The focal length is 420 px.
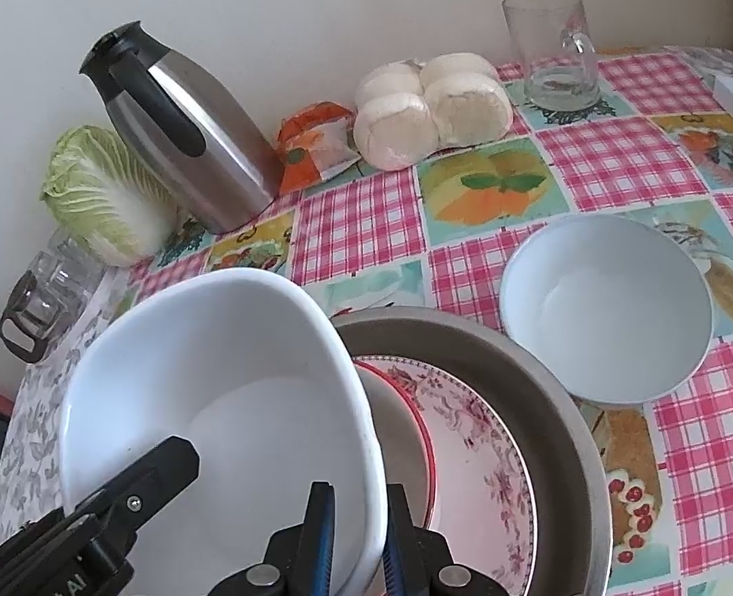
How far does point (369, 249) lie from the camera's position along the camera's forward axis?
0.35 m

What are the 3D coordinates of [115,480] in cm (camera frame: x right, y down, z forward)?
(-8.1, 5.5, 10.6)

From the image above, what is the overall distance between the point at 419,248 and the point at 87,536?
0.29 metres

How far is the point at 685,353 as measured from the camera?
0.517 ft

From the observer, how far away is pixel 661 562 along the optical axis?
137 millimetres

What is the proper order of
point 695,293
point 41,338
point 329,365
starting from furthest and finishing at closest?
point 41,338 > point 695,293 > point 329,365

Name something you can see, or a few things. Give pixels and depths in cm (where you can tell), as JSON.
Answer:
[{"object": "glass mug", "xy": [552, 55]}, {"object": "red-rimmed dish", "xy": [410, 442], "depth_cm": 15.8}, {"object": "floral plate", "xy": [491, 471], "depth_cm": 16.6}, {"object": "basin", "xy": [558, 421], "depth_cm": 15.1}]

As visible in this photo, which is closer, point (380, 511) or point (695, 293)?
point (380, 511)

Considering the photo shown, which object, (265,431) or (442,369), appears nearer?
(265,431)

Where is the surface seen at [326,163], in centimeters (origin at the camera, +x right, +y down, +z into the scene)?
(-3.9, -14.0, 41.6)

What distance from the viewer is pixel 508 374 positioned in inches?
6.88

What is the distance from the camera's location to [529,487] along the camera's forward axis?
0.14 meters

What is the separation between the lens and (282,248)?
40.2 centimetres

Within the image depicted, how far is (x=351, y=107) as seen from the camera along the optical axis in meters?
0.54

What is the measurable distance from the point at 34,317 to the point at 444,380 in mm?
684

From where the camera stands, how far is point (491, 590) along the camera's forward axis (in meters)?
0.06

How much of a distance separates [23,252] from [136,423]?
869 mm

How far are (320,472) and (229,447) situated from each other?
44 mm
